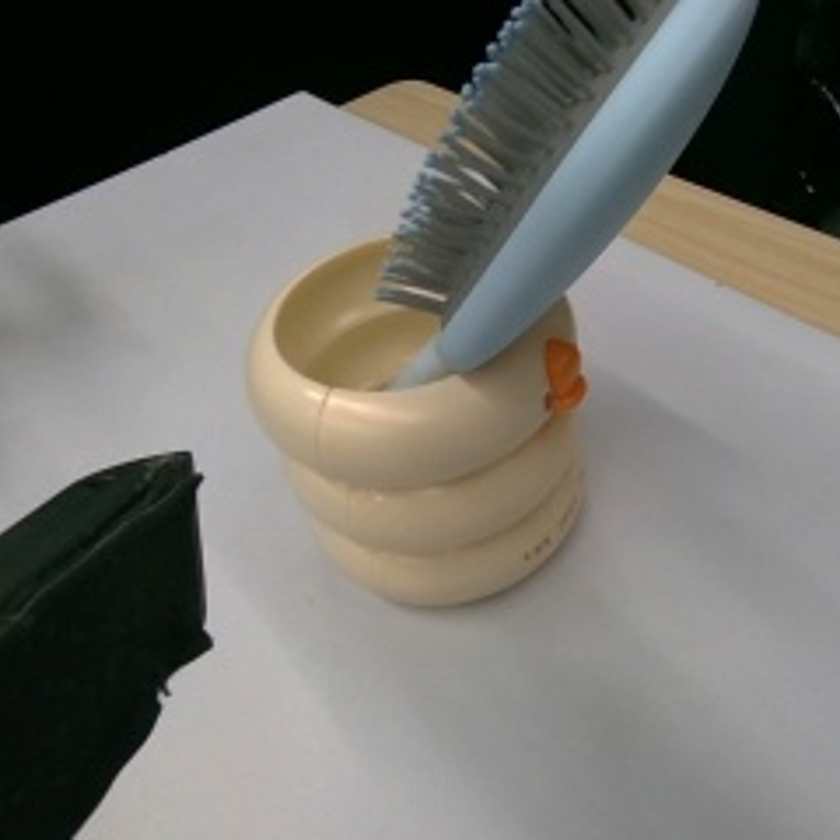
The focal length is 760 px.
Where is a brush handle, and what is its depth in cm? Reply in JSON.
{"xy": [638, 131], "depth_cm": 12.8}
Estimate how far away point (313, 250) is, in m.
0.44
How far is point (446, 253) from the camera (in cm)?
18.1
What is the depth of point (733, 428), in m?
0.31
